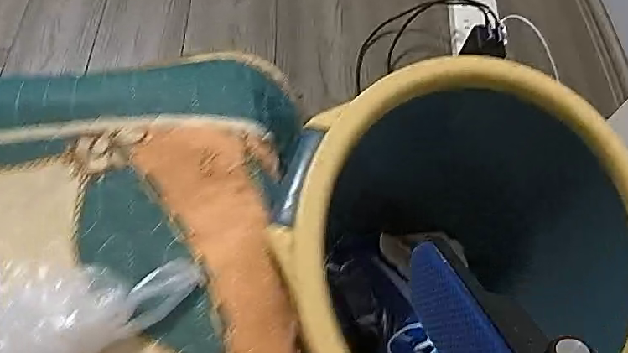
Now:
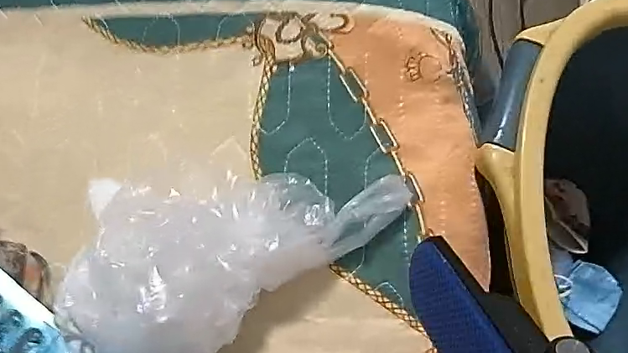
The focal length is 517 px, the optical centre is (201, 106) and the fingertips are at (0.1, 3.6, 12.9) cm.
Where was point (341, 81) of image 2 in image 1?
[142, 185]
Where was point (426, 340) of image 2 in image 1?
out of view
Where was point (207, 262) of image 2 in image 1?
[20, 336]
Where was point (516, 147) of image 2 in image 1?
[293, 226]
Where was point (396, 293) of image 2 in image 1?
out of view
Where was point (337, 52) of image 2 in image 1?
[138, 161]
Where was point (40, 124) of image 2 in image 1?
out of view
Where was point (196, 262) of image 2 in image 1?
[11, 336]
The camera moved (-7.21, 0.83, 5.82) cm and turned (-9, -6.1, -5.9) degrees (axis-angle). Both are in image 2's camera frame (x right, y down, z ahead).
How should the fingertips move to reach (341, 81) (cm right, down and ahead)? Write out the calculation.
In image 1: (142, 185)
Lens distortion: small
Corrected for the turn = (142, 185) rotated by (9, 6.1, 5.9) degrees = (194, 99)
Parallax in x = 194 − 341 = -147 px
Pixels from centre = 194 − 201 = -7 px
Depth = (focal length × move right − pixels from centre × move ahead) ÷ parallax = (517 × (-7.21) − (-7) × 5.82) ÷ (-147) = (-3727.57 − (-40.74)) ÷ (-147) = -3686.83 ÷ (-147) = 25.1 cm
Right of the camera ≈ 7.0 cm
Down from the camera ≈ -1.2 cm
Offset = (right, down, depth) − fingertips = (7.0, -1.2, 25.1) − (0.1, 3.6, 12.9) = (6.9, -4.8, 12.2) cm
Between the fingers? no
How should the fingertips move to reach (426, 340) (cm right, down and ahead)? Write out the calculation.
In image 1: out of view, so can't triangulate
Estimated depth ≈ 19.3 cm
Right of the camera ≈ 9.8 cm
Down from the camera ≈ 10.2 cm
Offset = (right, down, depth) − fingertips = (9.8, 10.2, 19.3) − (0.1, 3.6, 12.9) = (9.7, 6.6, 6.4) cm
Between the fingers? no
